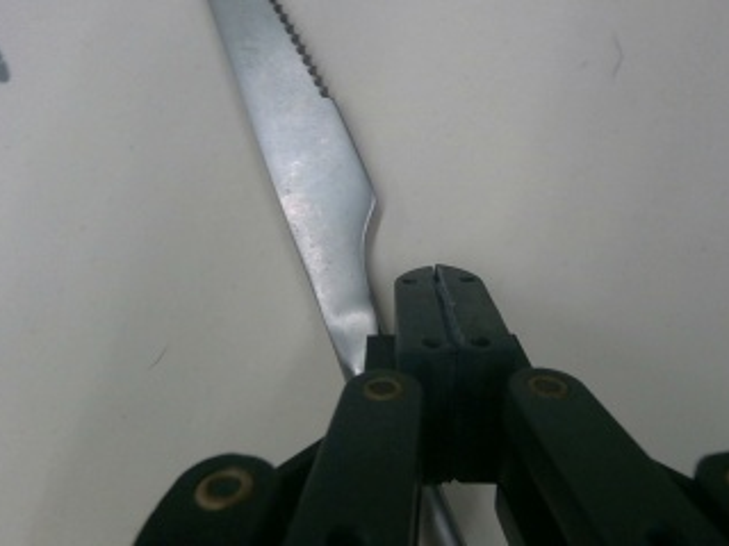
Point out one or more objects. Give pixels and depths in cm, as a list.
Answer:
- knife [315,171]: 11.9 cm
- tray [620,171]: 11.3 cm

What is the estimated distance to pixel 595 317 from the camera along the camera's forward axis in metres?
0.110

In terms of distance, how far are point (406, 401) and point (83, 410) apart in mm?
87

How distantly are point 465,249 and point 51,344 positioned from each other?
0.326ft

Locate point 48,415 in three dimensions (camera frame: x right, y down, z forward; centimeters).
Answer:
(-7.2, 3.3, 11.8)

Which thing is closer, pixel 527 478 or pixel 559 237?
pixel 527 478

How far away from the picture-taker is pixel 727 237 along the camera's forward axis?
4.29 inches

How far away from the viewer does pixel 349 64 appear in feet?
0.398

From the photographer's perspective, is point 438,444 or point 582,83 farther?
point 582,83

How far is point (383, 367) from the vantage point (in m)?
0.083

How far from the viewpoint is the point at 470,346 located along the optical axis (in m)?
0.075

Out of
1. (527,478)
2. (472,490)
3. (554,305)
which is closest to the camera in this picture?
(527,478)

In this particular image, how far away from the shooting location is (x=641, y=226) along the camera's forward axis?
11.1 centimetres

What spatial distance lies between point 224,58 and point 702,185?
4.69 inches

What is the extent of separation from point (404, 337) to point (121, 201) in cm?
8.3

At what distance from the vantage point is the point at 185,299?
0.118 metres

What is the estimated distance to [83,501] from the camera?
115mm

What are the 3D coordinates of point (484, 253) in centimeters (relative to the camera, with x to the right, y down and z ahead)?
(2.8, -0.5, 11.4)
